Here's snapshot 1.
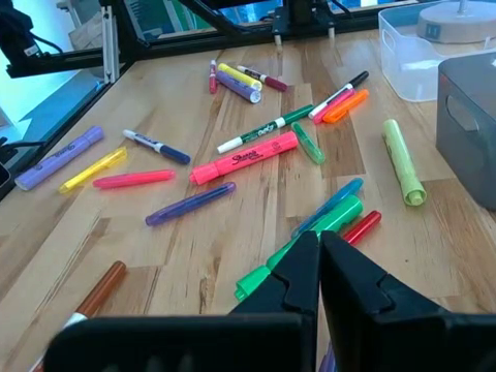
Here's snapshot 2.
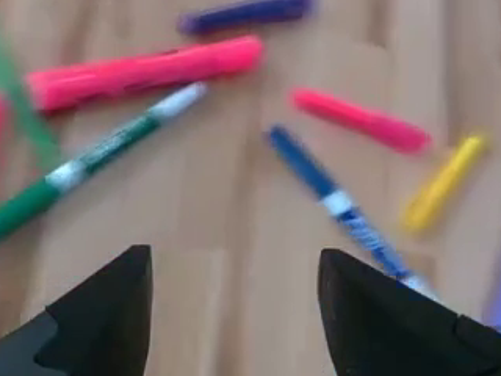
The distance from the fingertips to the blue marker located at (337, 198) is 17 centimeters.
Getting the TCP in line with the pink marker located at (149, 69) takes 4 centimeters to the left and 2 centimeters up.
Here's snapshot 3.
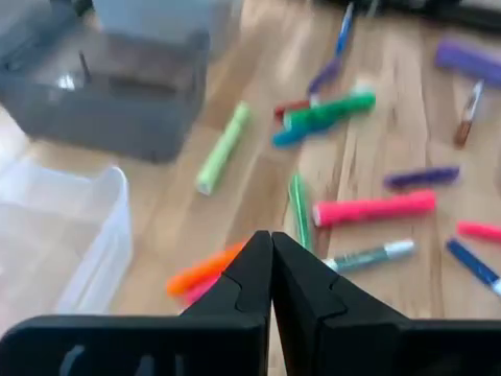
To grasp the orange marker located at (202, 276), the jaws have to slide left.
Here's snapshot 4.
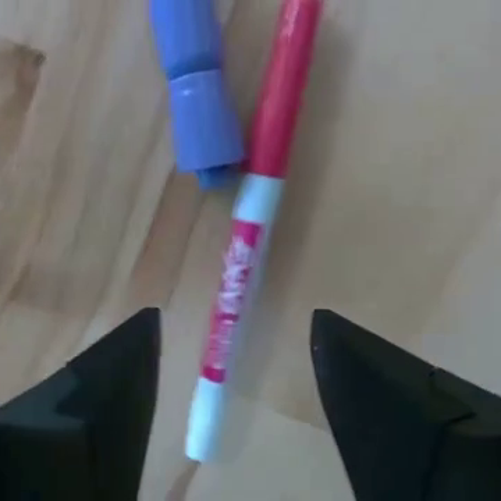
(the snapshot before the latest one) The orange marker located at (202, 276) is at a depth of 27 centimeters.
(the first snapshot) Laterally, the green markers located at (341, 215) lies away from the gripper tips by 3 centimeters to the right.
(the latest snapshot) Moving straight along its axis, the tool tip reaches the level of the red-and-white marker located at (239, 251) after 2 centimeters.
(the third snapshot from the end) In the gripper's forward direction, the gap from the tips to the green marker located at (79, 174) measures 13 centimeters.
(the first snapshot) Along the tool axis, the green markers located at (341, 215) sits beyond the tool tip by 15 centimeters.
